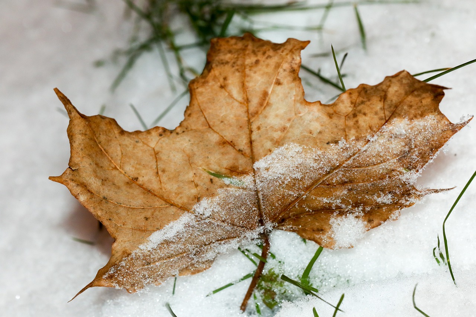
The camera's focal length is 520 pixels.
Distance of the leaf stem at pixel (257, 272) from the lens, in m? 0.133 m.
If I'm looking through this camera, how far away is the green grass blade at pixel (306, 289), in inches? The green grass blade at pixel (306, 289) sits about 5.1 in away.
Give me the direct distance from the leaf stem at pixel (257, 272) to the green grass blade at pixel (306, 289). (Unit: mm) The distance is about 13 mm.
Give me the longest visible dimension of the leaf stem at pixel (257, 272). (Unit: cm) It's 2.0 cm long.
